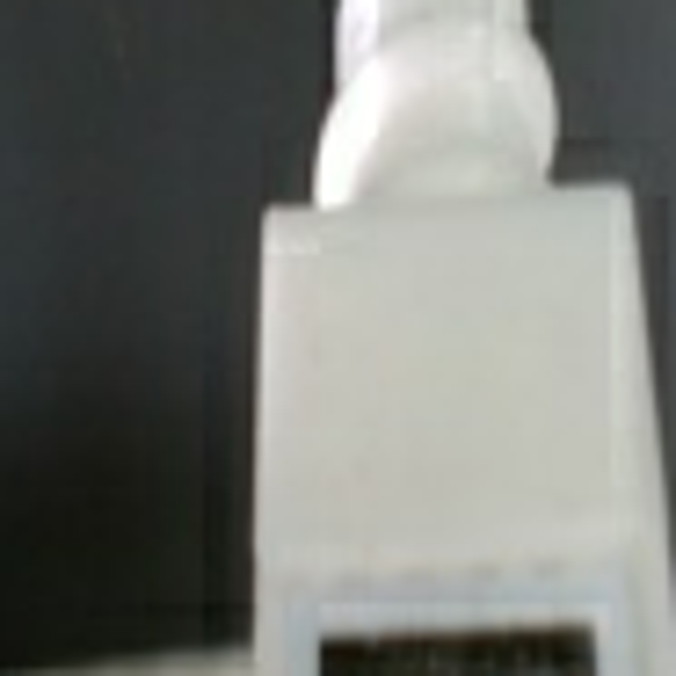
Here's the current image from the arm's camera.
the point at (x=207, y=272) depth (from camera)	19.1 centimetres
the point at (x=192, y=338)–the point at (x=192, y=61) distance	2.6 centimetres
d(the point at (x=207, y=359), the point at (x=621, y=134))	7.4 centimetres
real distance the point at (x=207, y=272) to the point at (x=69, y=505)	3.1 centimetres
the point at (x=192, y=338) range from camera	19.1 centimetres
